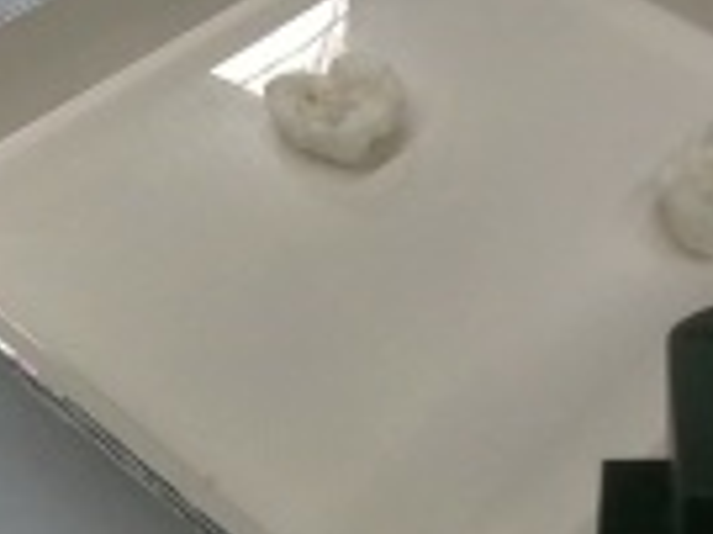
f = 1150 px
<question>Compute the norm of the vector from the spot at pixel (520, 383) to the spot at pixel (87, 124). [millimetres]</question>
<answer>100 mm</answer>
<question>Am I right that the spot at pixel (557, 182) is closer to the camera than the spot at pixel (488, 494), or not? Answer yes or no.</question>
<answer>no</answer>
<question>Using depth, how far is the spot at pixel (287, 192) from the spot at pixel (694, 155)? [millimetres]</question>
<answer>73 mm</answer>
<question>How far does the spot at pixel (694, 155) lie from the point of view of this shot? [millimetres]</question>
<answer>195 mm</answer>
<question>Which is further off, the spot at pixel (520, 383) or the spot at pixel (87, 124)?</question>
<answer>the spot at pixel (87, 124)</answer>
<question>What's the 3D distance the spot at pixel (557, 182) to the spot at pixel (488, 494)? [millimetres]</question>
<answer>65 mm</answer>
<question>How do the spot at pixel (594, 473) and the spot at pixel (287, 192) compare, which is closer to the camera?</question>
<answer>the spot at pixel (594, 473)</answer>
